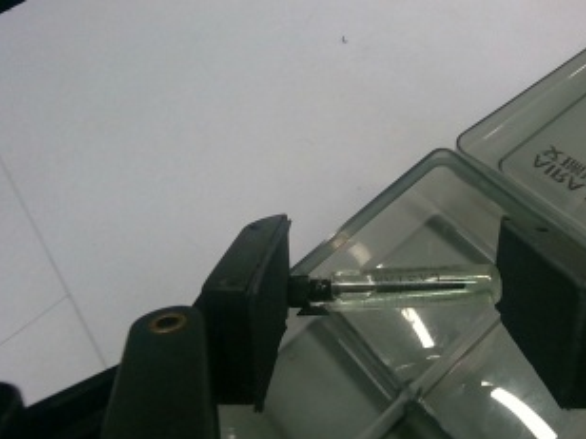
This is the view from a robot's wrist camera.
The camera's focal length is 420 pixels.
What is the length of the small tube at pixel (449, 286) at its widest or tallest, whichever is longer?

39 mm

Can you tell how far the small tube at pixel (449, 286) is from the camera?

84 mm

